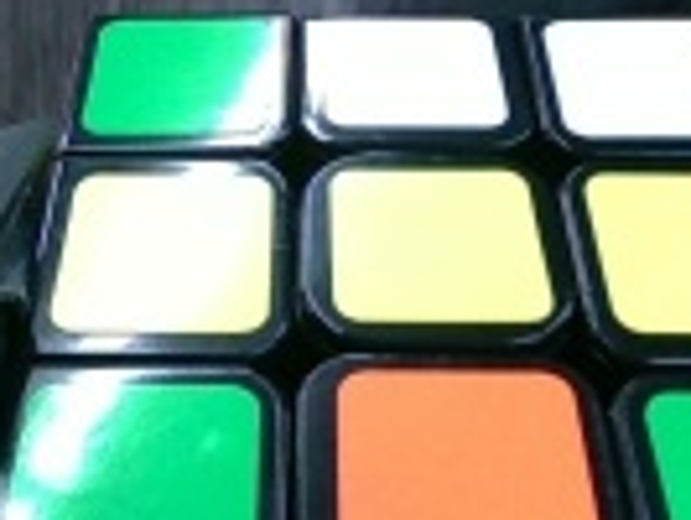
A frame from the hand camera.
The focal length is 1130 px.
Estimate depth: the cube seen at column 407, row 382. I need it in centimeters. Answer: It's about 7.9 cm away.
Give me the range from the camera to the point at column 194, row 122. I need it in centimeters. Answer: Depth: 9.4 cm.
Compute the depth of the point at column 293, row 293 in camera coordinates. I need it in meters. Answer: It's about 0.085 m away.
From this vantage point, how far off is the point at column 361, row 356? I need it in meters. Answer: It's about 0.080 m away.
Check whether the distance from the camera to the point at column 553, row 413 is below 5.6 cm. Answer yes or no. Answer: No.
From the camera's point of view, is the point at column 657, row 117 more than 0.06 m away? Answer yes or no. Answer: Yes.
